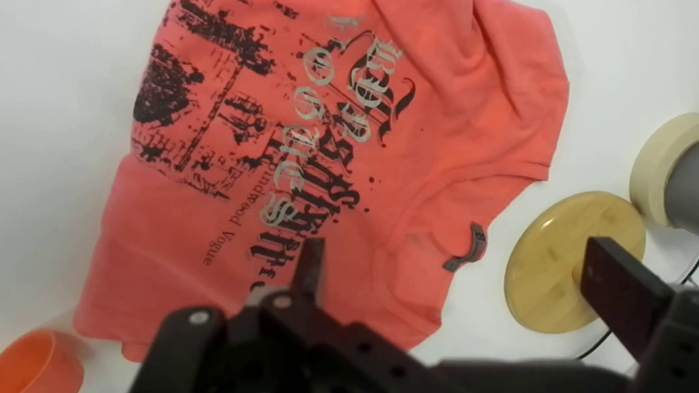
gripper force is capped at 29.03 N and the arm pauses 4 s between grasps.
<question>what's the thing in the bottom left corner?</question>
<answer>it's an orange cup, partly cut off by the edge of the photo.</answer>
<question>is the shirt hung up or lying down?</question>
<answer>lying down, a bit rumpled</answer>
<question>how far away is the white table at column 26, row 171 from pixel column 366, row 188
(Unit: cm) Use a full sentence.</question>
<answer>The distance separating pixel column 366, row 188 and the white table at column 26, row 171 is roughly 23.4 cm.</answer>
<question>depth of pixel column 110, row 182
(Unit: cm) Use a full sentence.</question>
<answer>Pixel column 110, row 182 is at a depth of 34.0 cm.</answer>
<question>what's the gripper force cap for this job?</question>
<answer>the gripper force is capped at 29.03 N.</answer>
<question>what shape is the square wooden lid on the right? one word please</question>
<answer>round</answer>
